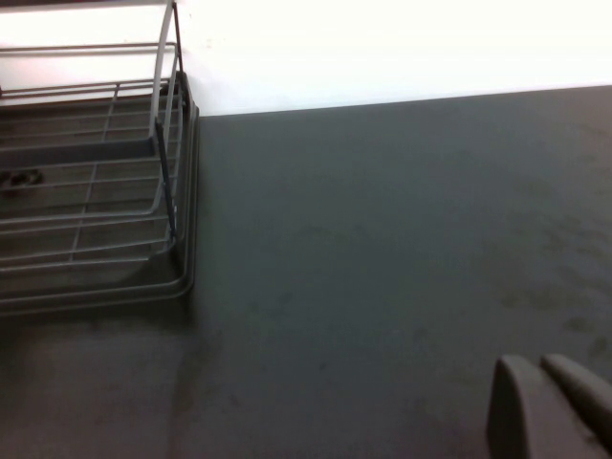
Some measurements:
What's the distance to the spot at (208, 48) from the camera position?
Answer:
60.4 centimetres or so.
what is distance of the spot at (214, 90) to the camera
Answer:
Looks like 63.5 centimetres.
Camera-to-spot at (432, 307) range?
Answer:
It's about 41.4 centimetres away.
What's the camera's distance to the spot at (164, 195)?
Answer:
It's roughly 42.5 centimetres from the lens.
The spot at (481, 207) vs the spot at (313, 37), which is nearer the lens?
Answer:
The spot at (481, 207) is nearer the lens.
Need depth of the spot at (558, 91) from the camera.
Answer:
Roughly 64.1 centimetres from the viewpoint.
